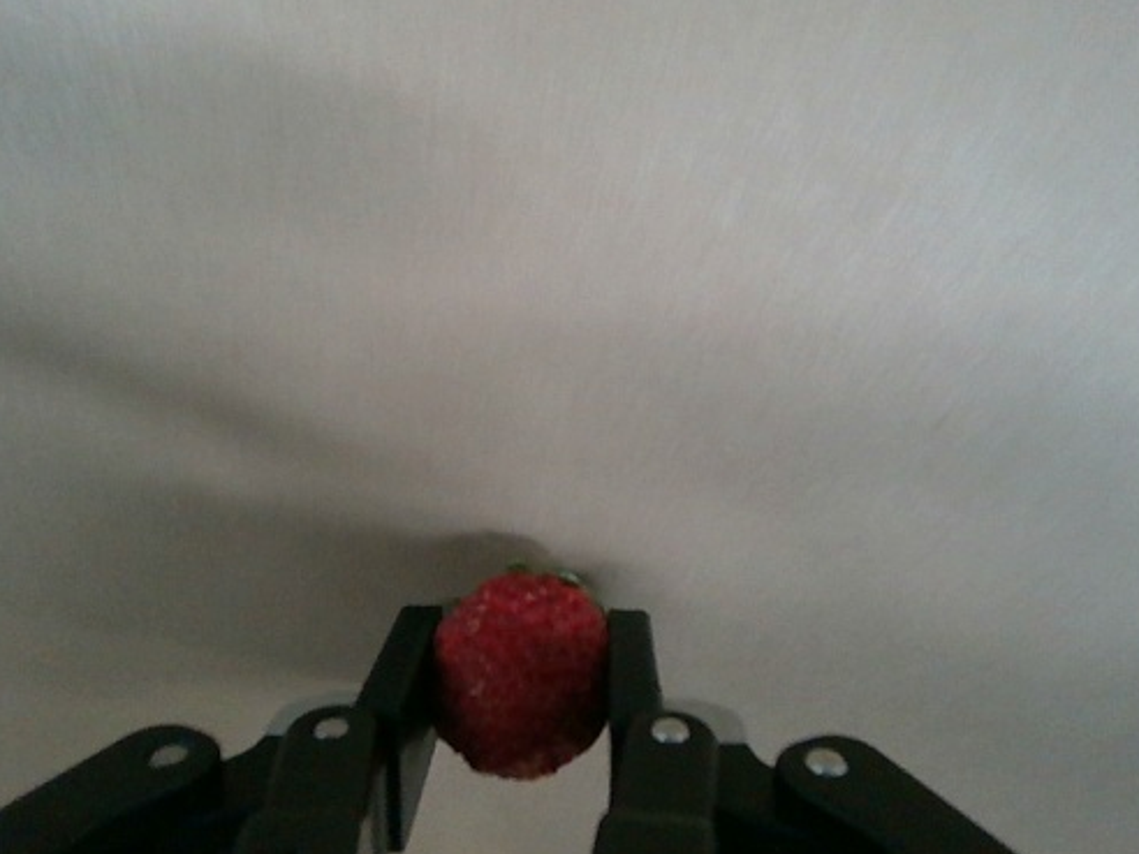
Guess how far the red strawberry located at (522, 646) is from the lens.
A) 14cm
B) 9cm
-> A
